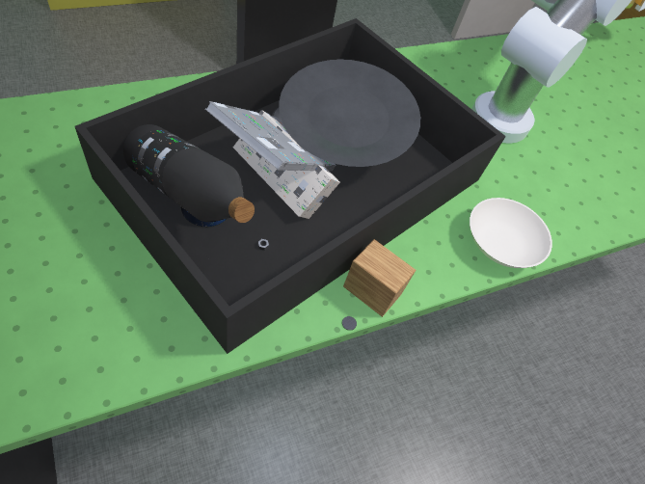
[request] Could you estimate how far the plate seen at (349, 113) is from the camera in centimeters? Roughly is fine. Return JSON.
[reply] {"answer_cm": 93}
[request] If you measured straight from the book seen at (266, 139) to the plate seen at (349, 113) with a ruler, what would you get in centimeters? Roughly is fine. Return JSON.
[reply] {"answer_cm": 24}
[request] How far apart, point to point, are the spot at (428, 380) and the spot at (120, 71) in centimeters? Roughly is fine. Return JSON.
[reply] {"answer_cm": 169}
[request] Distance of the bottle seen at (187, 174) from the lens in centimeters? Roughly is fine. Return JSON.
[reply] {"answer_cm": 68}
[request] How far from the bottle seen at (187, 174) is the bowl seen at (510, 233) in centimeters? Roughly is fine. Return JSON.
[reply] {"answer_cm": 59}
